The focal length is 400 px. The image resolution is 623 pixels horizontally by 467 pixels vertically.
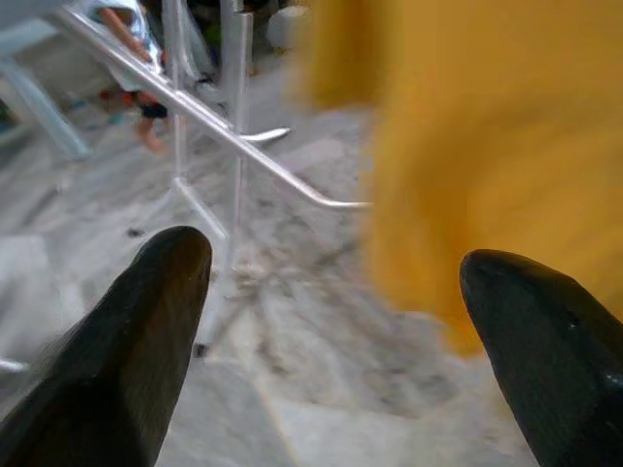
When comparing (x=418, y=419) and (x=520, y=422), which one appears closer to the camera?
(x=520, y=422)

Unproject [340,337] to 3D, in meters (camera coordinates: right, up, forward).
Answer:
(0.053, -0.217, 0.829)

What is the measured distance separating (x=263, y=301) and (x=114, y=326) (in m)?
0.873

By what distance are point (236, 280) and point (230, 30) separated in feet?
1.840

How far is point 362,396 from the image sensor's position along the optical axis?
29.52 inches

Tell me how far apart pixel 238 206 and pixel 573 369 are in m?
0.757

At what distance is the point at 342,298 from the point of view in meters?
0.880

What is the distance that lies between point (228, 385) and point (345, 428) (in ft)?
0.831

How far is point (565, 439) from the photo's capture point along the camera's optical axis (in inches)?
2.51

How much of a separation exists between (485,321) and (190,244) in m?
0.069

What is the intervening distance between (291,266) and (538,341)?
2.948 feet

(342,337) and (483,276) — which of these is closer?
(483,276)

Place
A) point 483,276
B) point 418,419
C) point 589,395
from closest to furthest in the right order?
1. point 589,395
2. point 483,276
3. point 418,419

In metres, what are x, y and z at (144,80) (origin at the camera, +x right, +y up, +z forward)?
(-0.244, 0.220, 0.563)

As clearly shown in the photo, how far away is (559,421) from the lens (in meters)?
0.065

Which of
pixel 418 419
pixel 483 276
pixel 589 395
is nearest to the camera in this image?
pixel 589 395

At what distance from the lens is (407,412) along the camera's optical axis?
0.718m

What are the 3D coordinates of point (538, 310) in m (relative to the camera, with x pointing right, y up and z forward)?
(0.040, -0.014, 0.070)

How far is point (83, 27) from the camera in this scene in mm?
471

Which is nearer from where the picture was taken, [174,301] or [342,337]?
[174,301]

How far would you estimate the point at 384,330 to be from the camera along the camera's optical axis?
2.701 feet

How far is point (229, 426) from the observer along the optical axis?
2.491 ft

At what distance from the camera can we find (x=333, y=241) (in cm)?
98.1
